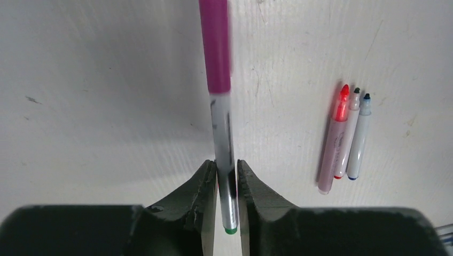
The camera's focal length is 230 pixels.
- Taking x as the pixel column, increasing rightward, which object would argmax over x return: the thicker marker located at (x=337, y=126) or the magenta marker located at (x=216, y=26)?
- the thicker marker
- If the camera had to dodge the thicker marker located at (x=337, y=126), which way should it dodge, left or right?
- left
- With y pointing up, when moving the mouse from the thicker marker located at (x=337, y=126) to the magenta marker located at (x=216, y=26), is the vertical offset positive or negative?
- positive
